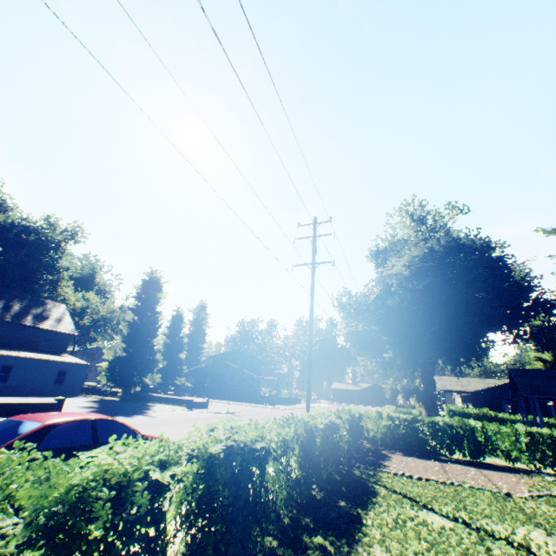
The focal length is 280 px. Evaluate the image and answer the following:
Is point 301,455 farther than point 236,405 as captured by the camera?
No

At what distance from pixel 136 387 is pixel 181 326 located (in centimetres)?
2078

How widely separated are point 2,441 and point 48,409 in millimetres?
14809

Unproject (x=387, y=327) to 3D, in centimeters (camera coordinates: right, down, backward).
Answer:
(1201, 546, -3039)

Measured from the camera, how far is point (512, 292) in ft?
103

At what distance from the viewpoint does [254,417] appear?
2462cm

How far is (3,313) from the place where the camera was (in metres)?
30.3

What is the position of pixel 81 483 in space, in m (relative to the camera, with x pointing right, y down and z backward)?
(-1.58, 1.65, -2.23)

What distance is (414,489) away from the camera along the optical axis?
328 inches

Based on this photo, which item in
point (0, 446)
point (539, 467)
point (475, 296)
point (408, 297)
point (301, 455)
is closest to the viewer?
point (0, 446)

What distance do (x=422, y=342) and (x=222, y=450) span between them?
2651 cm

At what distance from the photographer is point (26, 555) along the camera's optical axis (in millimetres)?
2523

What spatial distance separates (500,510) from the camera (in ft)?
23.9

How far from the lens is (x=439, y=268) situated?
26.1 metres

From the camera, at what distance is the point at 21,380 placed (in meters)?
26.8

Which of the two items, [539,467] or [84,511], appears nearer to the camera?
[84,511]

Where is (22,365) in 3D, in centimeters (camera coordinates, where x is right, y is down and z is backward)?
(-2478, 846, -2692)

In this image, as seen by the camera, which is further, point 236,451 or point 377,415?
point 377,415

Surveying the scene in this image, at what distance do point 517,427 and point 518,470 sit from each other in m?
1.84

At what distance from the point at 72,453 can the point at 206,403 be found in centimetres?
2523

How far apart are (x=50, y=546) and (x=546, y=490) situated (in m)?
14.0

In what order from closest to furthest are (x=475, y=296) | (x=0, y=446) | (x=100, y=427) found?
(x=0, y=446)
(x=100, y=427)
(x=475, y=296)

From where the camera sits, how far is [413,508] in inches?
274
